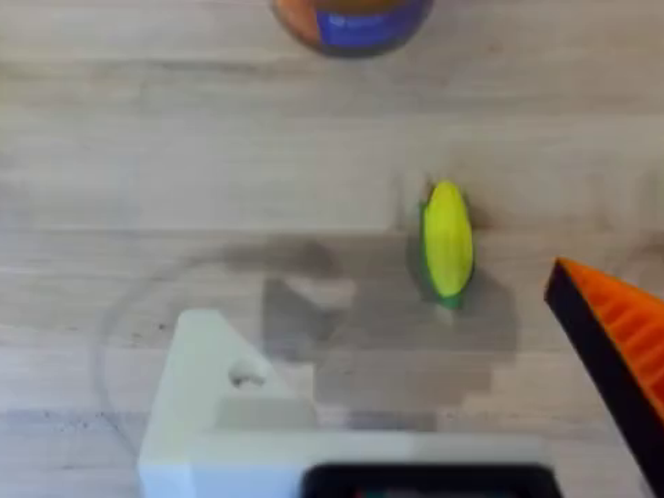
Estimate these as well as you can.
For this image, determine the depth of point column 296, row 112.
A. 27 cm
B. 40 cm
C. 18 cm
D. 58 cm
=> B.
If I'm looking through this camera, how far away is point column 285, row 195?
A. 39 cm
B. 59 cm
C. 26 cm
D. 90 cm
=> A.
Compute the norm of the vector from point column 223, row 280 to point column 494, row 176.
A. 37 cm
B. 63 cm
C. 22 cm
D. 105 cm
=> C.
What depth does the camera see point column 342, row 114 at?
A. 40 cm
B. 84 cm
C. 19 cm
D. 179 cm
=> A.
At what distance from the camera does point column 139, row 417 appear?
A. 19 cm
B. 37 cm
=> B.
